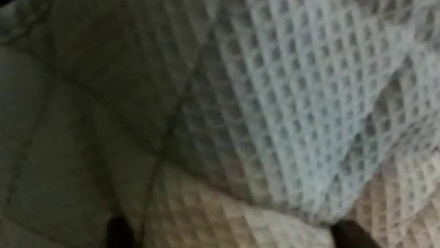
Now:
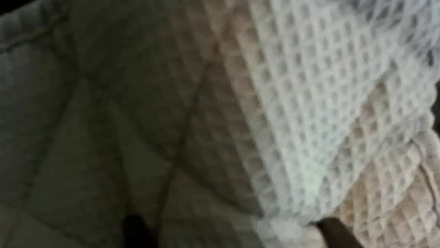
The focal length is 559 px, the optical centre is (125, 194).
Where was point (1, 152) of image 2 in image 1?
moved
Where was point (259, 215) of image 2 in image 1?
moved
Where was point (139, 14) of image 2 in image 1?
moved
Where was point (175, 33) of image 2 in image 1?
moved
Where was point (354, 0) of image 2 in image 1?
moved
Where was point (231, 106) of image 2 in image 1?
moved
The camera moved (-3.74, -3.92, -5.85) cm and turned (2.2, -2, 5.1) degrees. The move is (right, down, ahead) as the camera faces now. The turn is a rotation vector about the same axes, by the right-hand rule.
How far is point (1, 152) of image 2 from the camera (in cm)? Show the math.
Match in image 1: it moved, so can't triangulate
Depth ≈ 15.9 cm
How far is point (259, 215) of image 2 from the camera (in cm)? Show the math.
Match in image 1: it moved, so can't triangulate
Depth ≈ 13.3 cm
